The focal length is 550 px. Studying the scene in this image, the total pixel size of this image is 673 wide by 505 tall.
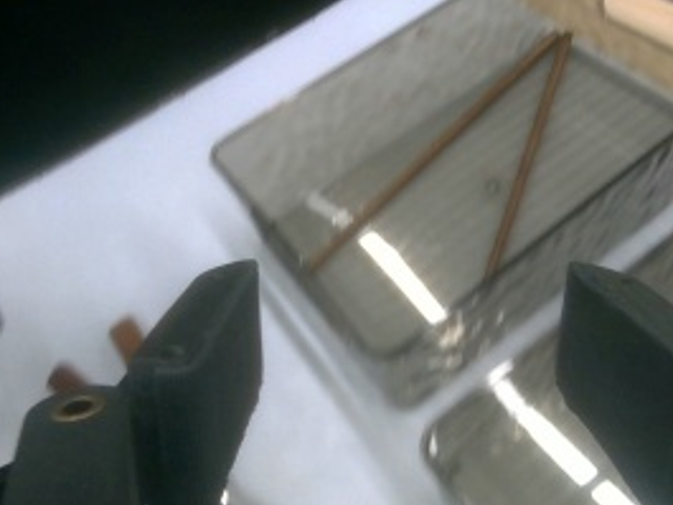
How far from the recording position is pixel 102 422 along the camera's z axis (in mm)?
63

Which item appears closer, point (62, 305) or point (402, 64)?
point (402, 64)

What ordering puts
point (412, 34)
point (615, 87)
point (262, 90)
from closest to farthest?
point (412, 34), point (615, 87), point (262, 90)

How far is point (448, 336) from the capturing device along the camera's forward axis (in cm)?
22.6

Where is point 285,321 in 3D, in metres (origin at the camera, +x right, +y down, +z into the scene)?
(-0.029, 0.039, 0.316)

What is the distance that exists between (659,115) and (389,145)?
168mm

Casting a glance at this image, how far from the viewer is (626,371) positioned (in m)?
0.079

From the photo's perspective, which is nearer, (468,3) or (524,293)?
(524,293)

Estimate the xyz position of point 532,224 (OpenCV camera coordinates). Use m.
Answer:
(0.112, -0.016, 0.312)

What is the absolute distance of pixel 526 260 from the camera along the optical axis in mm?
221

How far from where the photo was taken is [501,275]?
21.5 cm

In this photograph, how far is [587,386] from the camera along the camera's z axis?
0.293ft

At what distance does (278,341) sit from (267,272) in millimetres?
47

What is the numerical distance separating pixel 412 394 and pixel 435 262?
0.281 feet

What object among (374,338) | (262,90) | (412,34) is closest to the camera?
(374,338)

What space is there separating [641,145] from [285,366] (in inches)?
9.73

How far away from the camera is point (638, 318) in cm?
7.6

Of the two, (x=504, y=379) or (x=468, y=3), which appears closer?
(x=504, y=379)

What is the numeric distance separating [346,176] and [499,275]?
6.63 inches

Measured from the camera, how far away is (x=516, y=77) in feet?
1.221

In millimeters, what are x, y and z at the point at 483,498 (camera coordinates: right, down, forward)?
(67, 111, 243)

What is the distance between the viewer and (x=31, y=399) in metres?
0.325

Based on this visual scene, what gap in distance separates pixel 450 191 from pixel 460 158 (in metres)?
0.027
